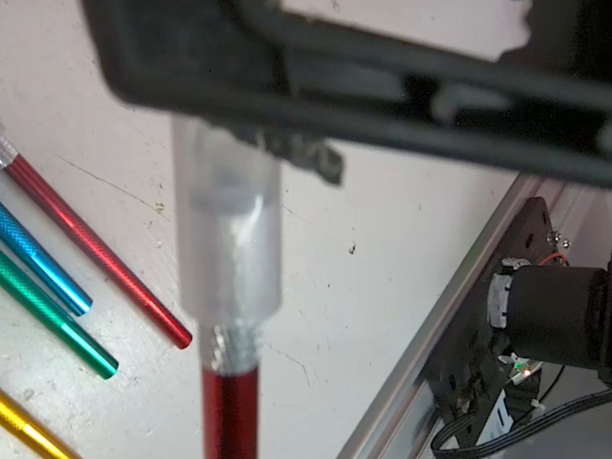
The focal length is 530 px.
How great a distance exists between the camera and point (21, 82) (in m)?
0.164

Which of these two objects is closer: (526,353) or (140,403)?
(140,403)

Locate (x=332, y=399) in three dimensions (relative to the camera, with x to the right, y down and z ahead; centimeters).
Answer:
(1.2, 8.1, 27.9)

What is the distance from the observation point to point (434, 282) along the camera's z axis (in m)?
0.353

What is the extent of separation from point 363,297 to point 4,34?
0.691 ft

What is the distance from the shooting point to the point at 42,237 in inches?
6.65

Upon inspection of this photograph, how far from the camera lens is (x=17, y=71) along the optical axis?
163 millimetres

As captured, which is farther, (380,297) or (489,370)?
(489,370)

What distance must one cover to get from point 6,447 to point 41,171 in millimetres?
85

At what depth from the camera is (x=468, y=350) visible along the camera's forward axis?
36.5 centimetres

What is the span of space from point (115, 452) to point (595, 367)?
0.294 metres

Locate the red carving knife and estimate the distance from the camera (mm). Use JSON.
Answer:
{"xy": [232, 452], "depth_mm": 73}

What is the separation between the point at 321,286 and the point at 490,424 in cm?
19.9

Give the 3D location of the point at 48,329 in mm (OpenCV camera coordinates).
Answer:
(-87, 32, 171)

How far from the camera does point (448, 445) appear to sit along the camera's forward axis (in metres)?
0.350

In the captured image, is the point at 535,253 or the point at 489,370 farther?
the point at 535,253

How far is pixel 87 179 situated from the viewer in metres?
0.181

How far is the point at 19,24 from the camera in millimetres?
163
